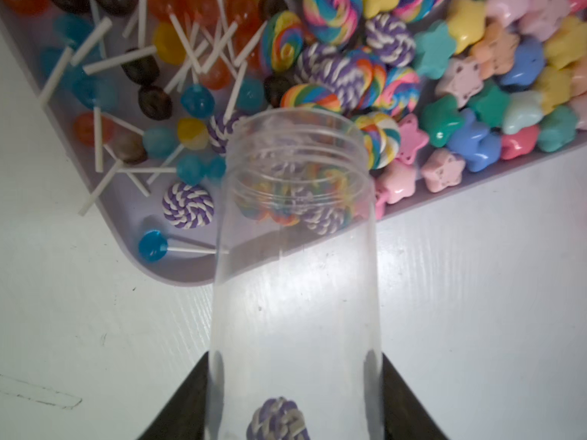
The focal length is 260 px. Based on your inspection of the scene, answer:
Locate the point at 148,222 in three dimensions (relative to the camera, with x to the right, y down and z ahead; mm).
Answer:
(-81, 1, 142)

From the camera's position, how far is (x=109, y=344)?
0.162 metres

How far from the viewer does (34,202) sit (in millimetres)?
133

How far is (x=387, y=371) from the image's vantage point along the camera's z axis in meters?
0.081

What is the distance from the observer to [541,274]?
0.202 meters

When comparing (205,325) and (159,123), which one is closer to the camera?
(159,123)

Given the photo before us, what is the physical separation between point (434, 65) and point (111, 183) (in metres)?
0.175

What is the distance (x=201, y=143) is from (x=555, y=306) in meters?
0.301

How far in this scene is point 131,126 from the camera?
0.408 ft

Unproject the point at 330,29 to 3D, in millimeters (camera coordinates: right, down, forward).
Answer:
(17, -81, 116)

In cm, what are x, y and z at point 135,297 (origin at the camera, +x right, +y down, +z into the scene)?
(-9.7, 4.4, 15.6)

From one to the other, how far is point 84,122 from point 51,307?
106mm

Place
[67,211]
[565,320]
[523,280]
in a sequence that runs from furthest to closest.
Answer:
[565,320] > [523,280] > [67,211]

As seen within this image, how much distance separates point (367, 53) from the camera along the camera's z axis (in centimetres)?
12.3

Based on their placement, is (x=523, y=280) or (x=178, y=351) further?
(x=523, y=280)

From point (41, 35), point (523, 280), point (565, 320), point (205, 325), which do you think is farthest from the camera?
point (565, 320)

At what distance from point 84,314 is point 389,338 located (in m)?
0.208

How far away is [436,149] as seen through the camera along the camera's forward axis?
151 mm

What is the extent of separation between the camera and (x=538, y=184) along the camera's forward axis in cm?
17.7

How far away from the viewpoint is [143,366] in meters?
0.171

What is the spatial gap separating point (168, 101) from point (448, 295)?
219mm

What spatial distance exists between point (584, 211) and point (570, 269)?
46 millimetres

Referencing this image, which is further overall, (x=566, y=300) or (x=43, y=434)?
(x=566, y=300)
